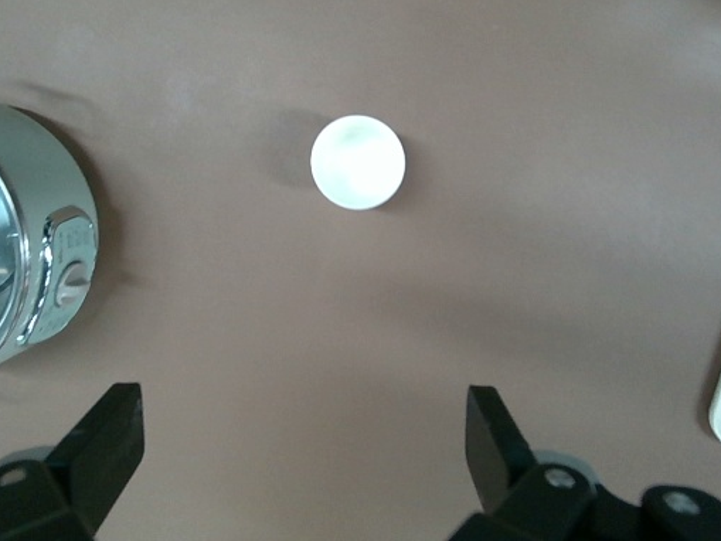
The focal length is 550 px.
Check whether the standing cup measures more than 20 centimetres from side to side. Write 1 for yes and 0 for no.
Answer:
0
